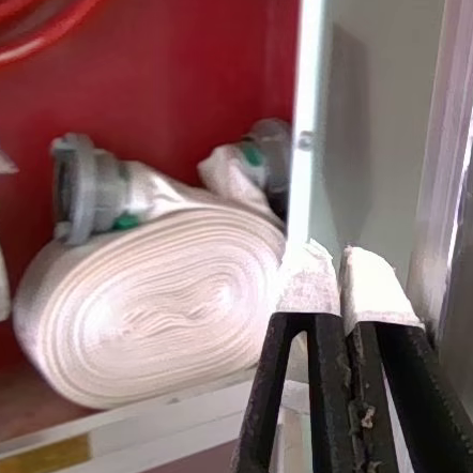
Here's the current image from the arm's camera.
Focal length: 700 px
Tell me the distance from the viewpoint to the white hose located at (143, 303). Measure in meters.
0.720
